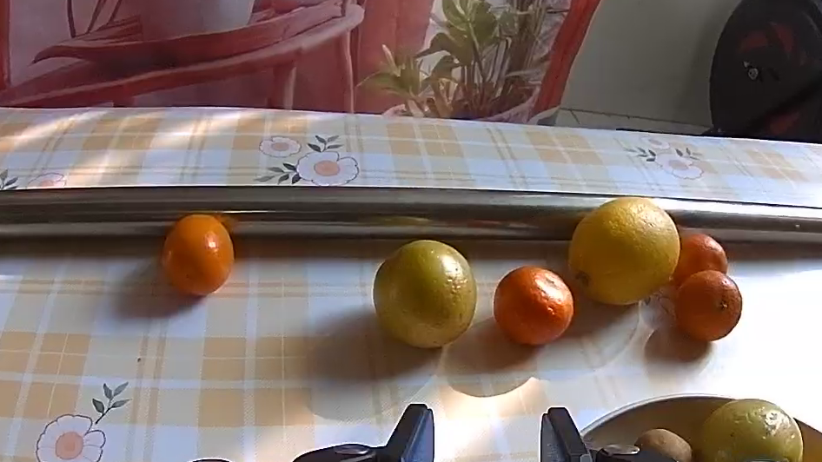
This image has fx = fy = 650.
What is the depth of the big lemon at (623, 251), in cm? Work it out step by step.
Real size: about 5.3 cm
Endpoints: (601, 206), (646, 296)
Size in pixels = sqrt((646 - 601)^2 + (296 - 206)^2) = 101 px
Depth = focal length * real size / size in pixels = 650 * 5.3 / 101 = 34.1 cm
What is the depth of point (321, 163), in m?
0.40
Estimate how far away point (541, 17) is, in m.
0.95
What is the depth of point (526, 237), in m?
0.37
